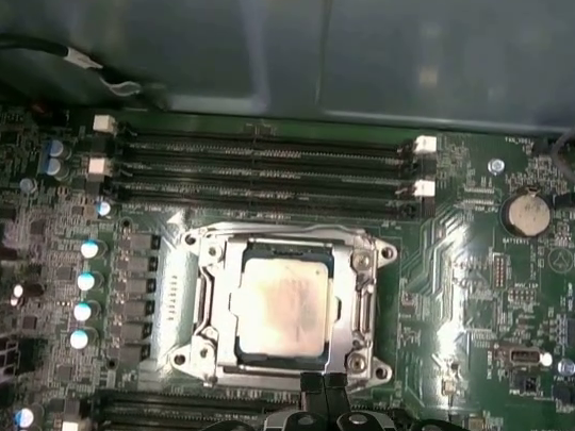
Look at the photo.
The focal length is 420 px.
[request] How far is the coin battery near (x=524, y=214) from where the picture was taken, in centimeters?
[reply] Maybe 19.7 centimeters.
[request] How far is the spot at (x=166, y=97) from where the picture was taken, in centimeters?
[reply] 20.7 centimeters from the camera.
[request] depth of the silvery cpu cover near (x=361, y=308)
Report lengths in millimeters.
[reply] 191 millimeters, roughly.
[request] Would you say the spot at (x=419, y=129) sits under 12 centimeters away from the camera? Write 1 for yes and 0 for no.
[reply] 0
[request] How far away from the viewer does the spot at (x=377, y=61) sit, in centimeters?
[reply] 15.4 centimeters, roughly.
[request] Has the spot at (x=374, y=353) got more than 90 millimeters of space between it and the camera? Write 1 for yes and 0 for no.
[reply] 1
